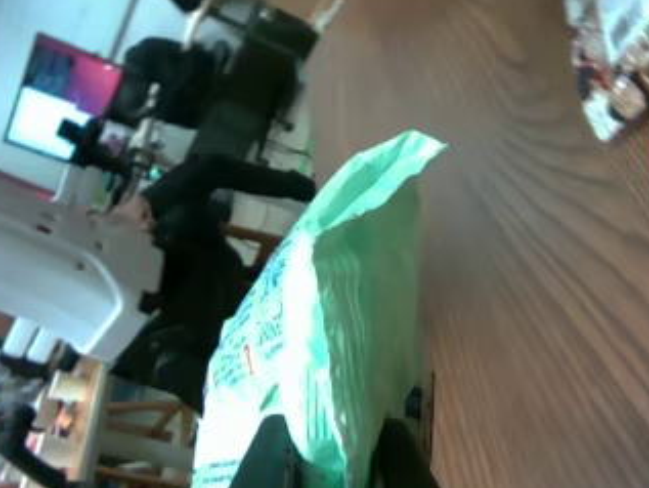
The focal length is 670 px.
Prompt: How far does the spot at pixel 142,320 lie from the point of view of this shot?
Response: About 0.385m

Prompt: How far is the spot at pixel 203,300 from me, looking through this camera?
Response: About 0.394m

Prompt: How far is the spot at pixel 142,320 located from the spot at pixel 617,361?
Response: About 0.251m

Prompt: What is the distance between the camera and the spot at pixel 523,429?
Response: About 0.317m

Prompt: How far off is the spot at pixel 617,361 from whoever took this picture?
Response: About 0.279m

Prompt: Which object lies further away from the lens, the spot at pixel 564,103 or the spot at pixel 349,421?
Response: The spot at pixel 564,103

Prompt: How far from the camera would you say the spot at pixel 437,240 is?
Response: About 0.448m

